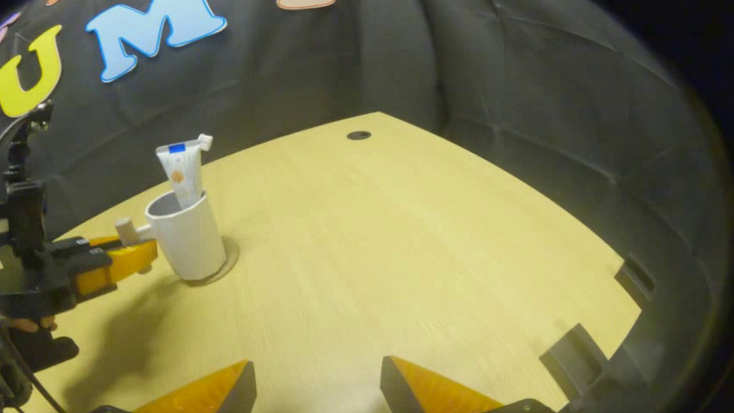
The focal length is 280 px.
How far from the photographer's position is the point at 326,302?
9.73 inches

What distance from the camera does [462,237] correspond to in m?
0.318

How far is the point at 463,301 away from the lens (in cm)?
24.1

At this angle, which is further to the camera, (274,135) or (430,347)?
(274,135)

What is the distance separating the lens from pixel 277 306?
9.62 inches

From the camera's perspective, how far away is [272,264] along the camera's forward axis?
0.294 m

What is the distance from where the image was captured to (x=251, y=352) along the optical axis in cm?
19.9

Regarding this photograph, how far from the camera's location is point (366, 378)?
181 mm

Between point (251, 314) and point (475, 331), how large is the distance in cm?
20.9

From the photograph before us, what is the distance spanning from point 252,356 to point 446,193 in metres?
0.336

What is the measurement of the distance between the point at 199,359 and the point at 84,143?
68.6cm

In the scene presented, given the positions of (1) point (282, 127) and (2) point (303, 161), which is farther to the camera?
(1) point (282, 127)

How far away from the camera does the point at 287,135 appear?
681 mm

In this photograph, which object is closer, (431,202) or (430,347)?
(430,347)

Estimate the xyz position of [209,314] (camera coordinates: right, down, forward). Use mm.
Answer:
(-156, 120, 234)

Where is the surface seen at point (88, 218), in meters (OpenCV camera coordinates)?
(-0.737, -0.020, 0.498)

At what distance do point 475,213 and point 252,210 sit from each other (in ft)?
1.019
